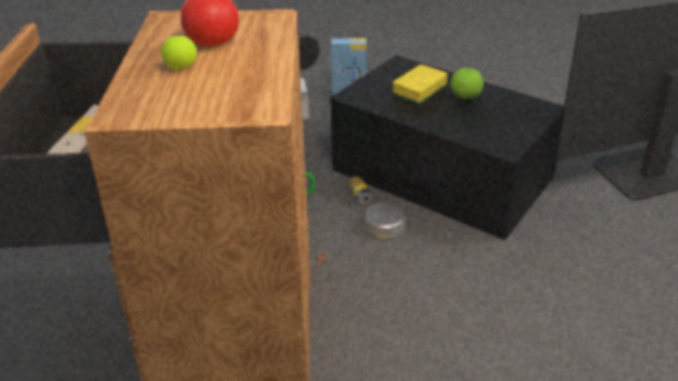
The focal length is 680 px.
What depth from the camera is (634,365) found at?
44.15 inches

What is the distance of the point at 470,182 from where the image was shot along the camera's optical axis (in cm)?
136.1

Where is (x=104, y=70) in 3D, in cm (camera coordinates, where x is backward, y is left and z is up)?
(-108.2, 35.4, 18.7)

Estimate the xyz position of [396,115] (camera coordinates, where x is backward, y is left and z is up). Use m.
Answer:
(-1.423, -0.123, 0.159)

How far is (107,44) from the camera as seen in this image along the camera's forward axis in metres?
1.056

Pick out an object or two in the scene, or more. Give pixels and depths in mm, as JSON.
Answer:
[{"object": "box", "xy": [348, 62], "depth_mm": 1781}, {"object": "ball", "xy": [178, 52], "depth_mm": 861}, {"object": "monitor", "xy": [662, 82], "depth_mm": 1398}, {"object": "can", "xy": [384, 219], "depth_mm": 1395}]

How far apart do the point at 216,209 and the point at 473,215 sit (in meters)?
0.703

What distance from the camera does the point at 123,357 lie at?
3.914 ft

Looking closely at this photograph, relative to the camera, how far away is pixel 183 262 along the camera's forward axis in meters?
0.888

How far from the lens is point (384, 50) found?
6.980 ft

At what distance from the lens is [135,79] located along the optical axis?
871mm

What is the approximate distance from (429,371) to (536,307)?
24.6 centimetres

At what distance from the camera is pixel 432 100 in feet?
4.830
